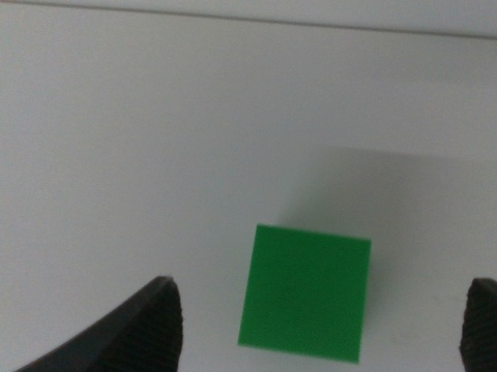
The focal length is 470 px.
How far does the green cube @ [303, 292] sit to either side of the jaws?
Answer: About 0.004 metres to the left.
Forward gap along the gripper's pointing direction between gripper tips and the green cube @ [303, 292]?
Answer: 0.068 metres in the pointing direction.
